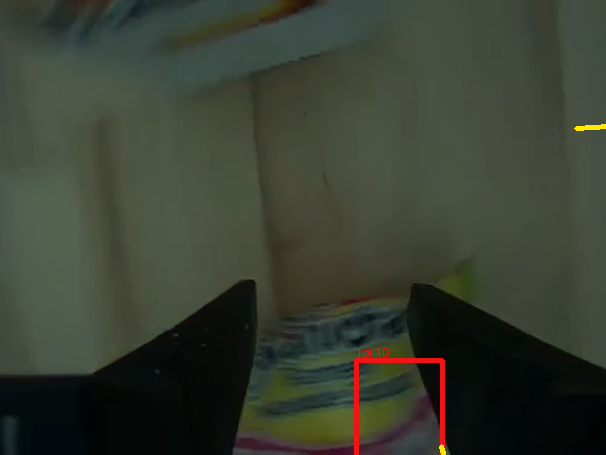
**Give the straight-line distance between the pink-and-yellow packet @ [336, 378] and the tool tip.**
3 inches

